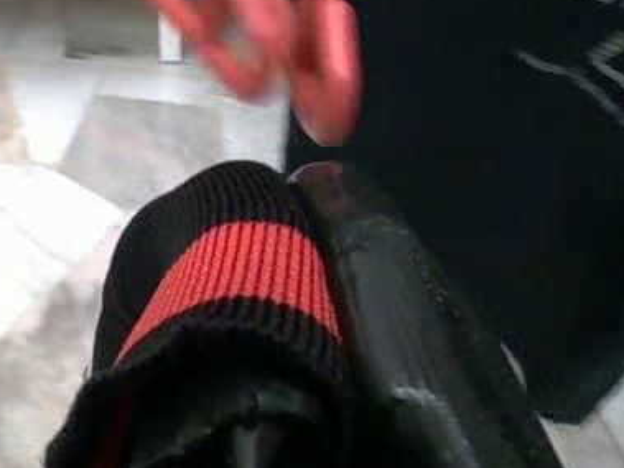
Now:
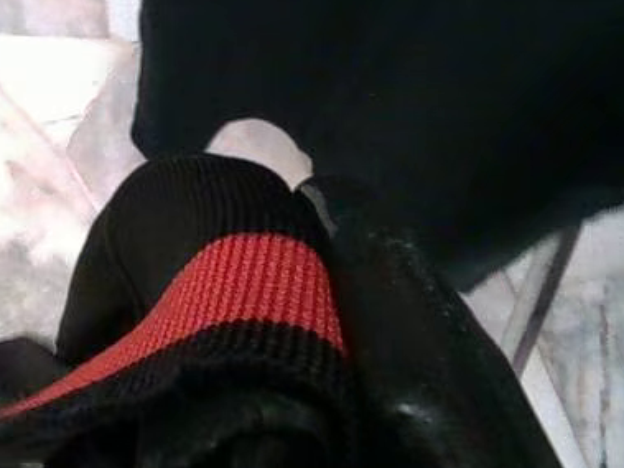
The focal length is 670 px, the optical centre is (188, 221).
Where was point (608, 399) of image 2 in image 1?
out of view
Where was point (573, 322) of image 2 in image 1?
out of view
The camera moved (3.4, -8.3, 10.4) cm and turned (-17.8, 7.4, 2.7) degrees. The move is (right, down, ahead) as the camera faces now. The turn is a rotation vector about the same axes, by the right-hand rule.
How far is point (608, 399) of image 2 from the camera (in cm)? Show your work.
Match in image 1: out of view, so can't triangulate
Depth ≈ 76.8 cm
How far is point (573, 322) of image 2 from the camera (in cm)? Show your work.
Match in image 1: out of view, so can't triangulate
Depth ≈ 80.0 cm
